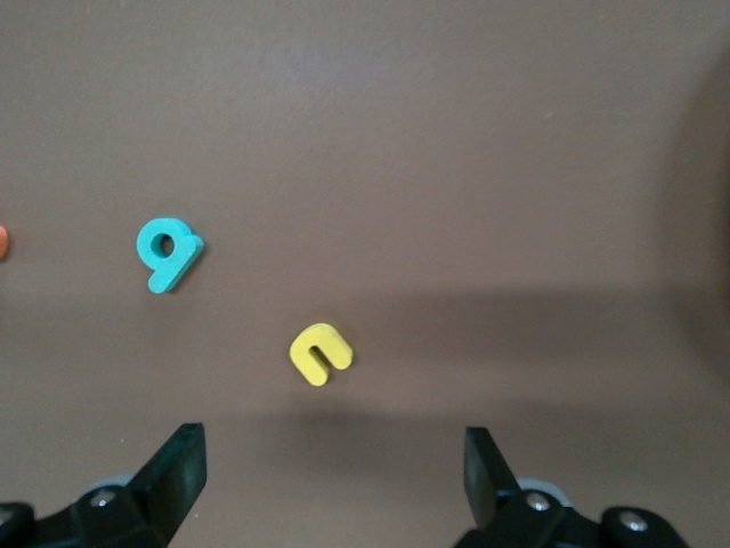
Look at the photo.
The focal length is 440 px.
> Can you measure pixel (x=237, y=271) to pixel (x=416, y=223)?
a: 2 in
b: 3 in
b
> I need to know if pixel (x=237, y=271) is closer than 4 in to the camera.
a: No
b: Yes
a
> Camera-to-pixel (x=348, y=344) range?
a: 8 in
b: 5 in
a
> Measure pixel (x=688, y=175) to pixel (x=582, y=407), straight line.
a: 4 in
b: 19 in
c: 9 in
d: 2 in
a
> Now find how far pixel (x=348, y=344) is from pixel (x=92, y=79).
a: 6 in
b: 1 in
c: 2 in
d: 3 in
a
> What is the distance between the camera and pixel (x=688, y=175)?
a: 15 in
b: 7 in
c: 3 in
d: 1 in
b
